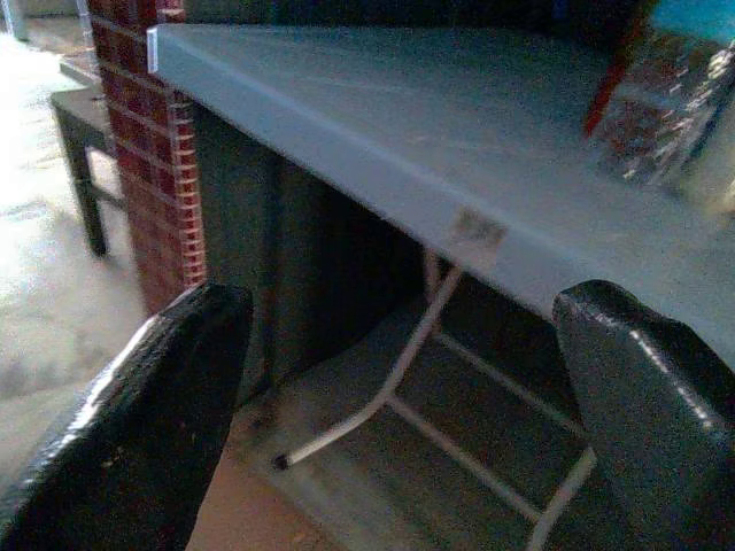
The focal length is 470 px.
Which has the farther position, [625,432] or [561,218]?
[561,218]

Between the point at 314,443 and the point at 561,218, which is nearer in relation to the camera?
the point at 561,218

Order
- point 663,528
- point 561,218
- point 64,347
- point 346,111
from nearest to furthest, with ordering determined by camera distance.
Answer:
1. point 663,528
2. point 561,218
3. point 346,111
4. point 64,347

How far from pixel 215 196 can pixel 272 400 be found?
0.495m

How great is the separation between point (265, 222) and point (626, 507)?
64.8 cm

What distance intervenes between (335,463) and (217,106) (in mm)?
697

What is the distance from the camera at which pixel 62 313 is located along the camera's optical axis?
1.039 metres

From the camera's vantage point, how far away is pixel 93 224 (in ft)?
3.746

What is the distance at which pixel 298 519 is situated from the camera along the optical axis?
2.608ft

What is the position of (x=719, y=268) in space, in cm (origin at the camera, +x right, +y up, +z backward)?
(17.9, 0.1, -23.7)

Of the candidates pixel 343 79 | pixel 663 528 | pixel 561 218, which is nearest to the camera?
pixel 663 528

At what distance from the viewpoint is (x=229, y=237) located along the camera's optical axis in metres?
0.654

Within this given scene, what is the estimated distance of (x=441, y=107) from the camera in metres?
0.364

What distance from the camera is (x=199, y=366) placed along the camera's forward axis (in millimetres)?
72

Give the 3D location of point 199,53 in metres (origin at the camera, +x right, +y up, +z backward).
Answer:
(-0.136, 0.174, -0.375)

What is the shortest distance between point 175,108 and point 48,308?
0.794m

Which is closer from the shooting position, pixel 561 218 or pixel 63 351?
pixel 561 218

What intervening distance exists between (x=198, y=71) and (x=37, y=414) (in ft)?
2.595

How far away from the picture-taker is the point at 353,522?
2.632 feet

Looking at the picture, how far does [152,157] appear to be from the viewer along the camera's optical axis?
0.563 m

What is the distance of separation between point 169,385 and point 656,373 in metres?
0.069

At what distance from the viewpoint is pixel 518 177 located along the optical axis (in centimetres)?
27.5

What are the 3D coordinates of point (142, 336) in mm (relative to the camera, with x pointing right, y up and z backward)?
(-34, -10, -71)
